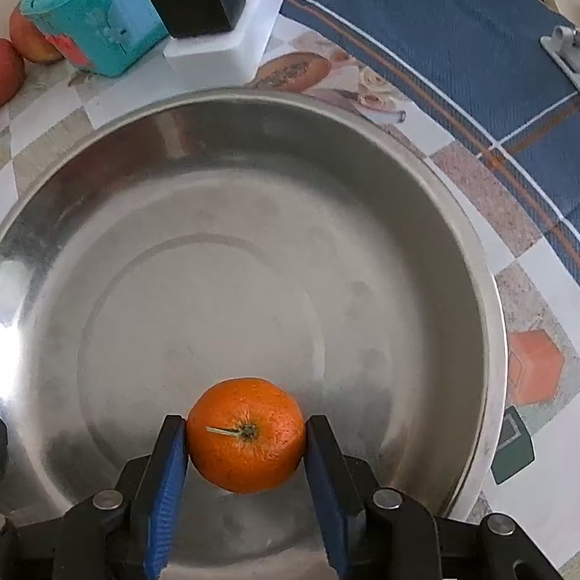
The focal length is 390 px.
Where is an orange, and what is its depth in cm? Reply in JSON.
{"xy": [244, 427], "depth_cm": 10.7}
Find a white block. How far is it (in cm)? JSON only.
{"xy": [220, 60], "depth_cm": 17.6}
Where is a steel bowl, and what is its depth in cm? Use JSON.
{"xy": [220, 235], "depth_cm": 17.0}
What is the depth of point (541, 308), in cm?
12.3
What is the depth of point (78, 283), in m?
0.18
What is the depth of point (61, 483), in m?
0.16
